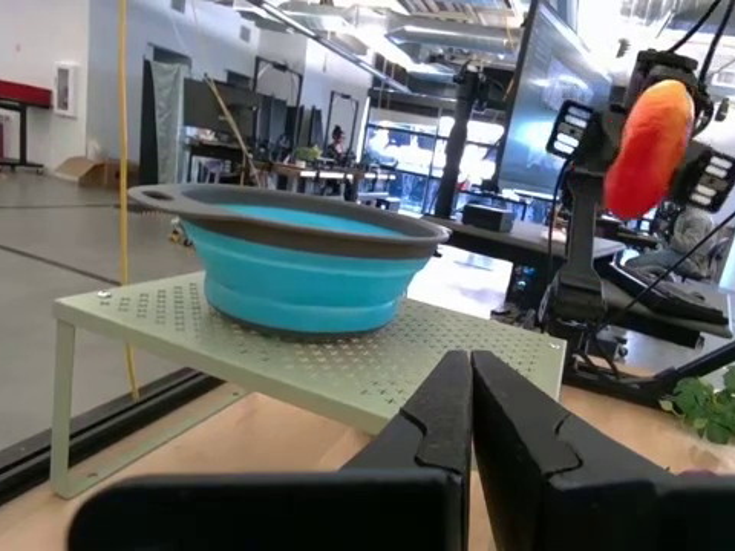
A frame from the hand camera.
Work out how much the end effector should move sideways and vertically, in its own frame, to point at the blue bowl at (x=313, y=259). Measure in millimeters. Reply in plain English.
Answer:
The alignment correction needed for the blue bowl at (x=313, y=259) in the gripper's own frame is 73 millimeters left and 31 millimeters down.
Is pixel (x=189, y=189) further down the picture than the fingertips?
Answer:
No.
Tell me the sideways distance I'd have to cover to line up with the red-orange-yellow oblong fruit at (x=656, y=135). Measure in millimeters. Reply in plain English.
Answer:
Around 180 millimeters right.
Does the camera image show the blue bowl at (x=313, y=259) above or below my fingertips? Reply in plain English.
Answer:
The blue bowl at (x=313, y=259) appears above the fingertips in the camera image.
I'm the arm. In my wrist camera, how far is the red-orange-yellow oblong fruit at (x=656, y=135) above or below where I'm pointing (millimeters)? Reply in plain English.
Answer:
Jog 30 millimeters up.
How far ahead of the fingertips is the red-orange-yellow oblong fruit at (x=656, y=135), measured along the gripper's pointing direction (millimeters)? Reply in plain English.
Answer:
About 322 millimeters.
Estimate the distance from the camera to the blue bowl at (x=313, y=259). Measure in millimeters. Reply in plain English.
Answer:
The blue bowl at (x=313, y=259) sits about 287 millimeters away.
